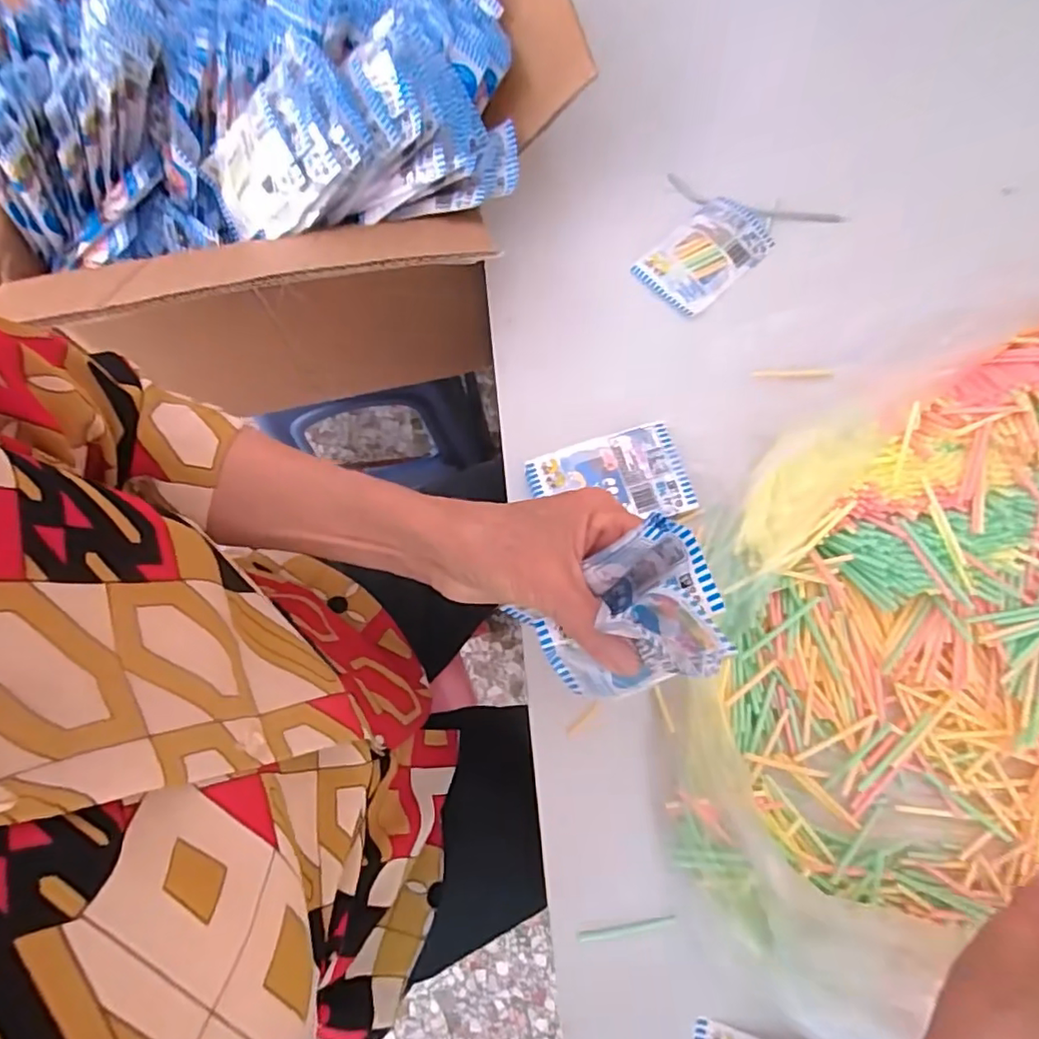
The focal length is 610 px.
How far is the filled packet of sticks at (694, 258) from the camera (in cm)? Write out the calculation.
Opposite edges: (659, 298), (755, 213)
Real span ≈ 10.1 cm
Span in pixels = sqrt((755 - 659)^2 + (298 - 213)^2) = 128 px
Depth = focal length * real span / span in pixels = 610 * 10.1 / 128 = 48.1 cm
